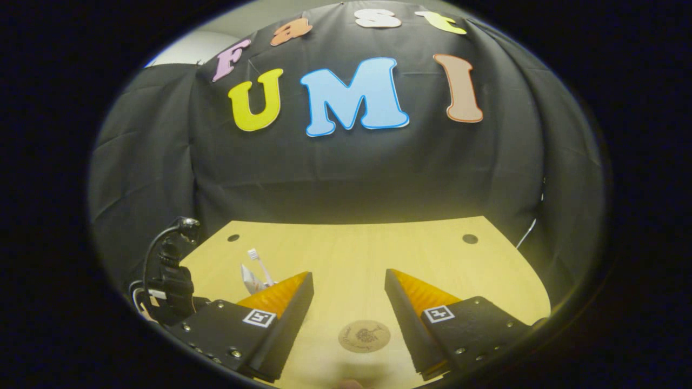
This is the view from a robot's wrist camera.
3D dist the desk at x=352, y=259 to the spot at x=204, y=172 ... 93.0 cm
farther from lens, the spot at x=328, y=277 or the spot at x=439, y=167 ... the spot at x=439, y=167
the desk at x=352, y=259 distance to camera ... 45.5 cm
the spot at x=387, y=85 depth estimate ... 43.5 cm
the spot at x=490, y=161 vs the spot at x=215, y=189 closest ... the spot at x=490, y=161
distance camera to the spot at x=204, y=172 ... 71.9 cm
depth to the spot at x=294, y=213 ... 74.2 cm
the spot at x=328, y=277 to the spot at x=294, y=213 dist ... 42.9 cm
